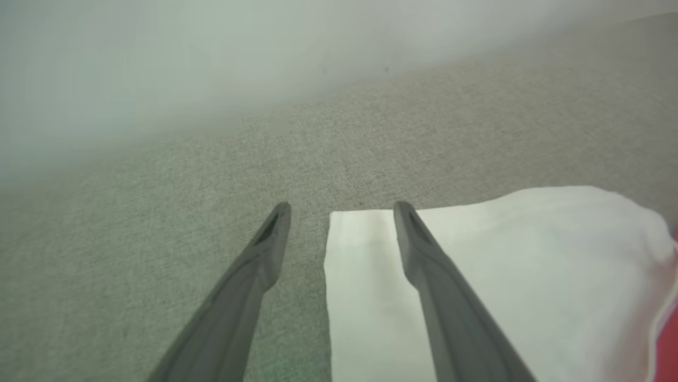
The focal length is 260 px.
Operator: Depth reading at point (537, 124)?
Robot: Close to 18.2 centimetres.
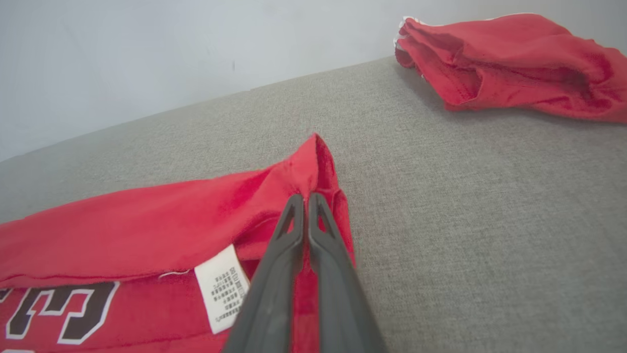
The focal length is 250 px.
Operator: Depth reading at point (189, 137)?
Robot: Close to 26.9 centimetres.
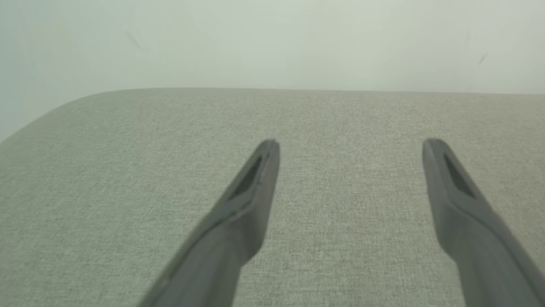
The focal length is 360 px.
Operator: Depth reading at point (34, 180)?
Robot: Close to 34.2 centimetres.
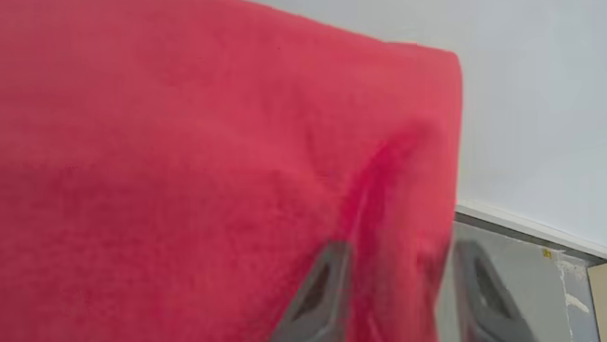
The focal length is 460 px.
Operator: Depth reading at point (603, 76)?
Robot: Close to 41.7 centimetres.
